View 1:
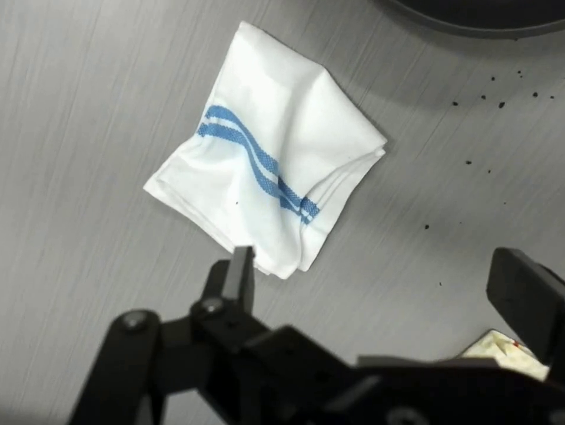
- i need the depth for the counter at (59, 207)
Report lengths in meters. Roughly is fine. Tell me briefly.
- 0.37 m, roughly.
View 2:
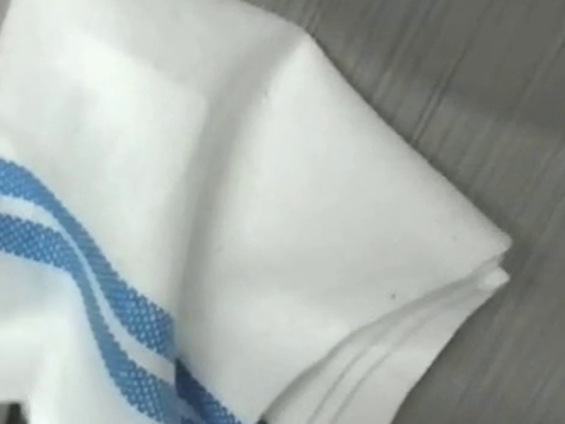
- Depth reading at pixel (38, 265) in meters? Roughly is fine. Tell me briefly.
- Estimated at 0.26 m.
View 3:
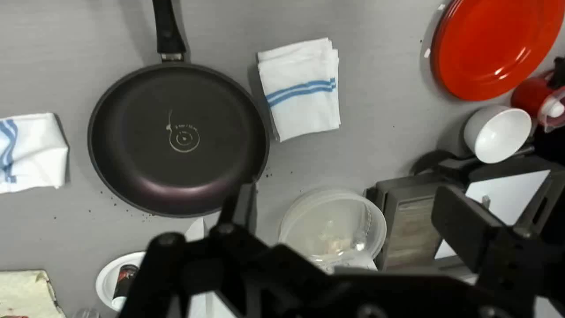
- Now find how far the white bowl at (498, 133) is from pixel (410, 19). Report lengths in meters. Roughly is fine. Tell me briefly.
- My estimate is 0.32 m.
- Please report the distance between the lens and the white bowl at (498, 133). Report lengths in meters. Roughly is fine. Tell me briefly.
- I'd estimate 0.70 m.
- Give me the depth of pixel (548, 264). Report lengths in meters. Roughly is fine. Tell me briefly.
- 0.11 m.
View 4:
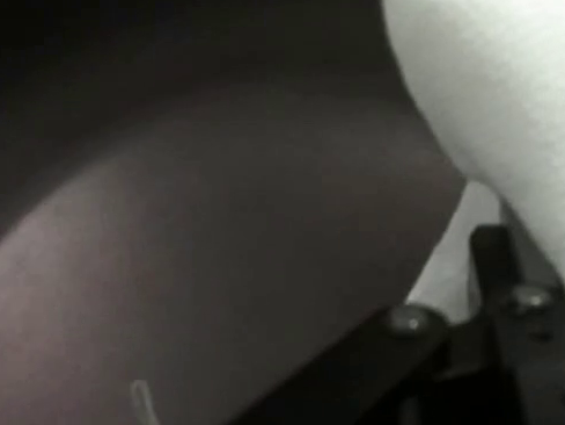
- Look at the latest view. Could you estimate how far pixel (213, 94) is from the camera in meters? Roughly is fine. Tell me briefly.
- Close to 0.23 m.
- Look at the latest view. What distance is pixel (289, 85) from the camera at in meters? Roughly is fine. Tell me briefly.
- 0.23 m, roughly.
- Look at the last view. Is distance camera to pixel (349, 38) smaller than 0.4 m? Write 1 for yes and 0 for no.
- 1
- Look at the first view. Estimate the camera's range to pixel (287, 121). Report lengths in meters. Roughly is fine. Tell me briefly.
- 0.32 m, roughly.
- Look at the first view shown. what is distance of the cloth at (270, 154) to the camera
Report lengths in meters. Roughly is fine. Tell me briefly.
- About 0.32 m.
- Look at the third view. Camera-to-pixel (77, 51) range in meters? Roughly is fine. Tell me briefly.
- 0.51 m or so.
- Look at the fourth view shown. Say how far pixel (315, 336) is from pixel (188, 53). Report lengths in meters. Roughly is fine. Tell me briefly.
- Looks like 0.08 m.
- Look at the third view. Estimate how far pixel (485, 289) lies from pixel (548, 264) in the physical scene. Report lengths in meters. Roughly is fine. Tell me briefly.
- Just about 0.05 m.
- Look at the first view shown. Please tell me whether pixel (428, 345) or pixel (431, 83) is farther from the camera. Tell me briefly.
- Pixel (428, 345) is the more distant one.
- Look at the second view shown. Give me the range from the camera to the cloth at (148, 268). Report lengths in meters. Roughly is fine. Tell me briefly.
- Estimated at 0.25 m.
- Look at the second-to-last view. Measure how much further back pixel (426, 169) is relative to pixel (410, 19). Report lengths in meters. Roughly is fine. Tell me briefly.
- The gap is 0.18 m.
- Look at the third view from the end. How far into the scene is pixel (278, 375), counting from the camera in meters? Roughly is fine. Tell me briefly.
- Somewhere near 0.27 m.
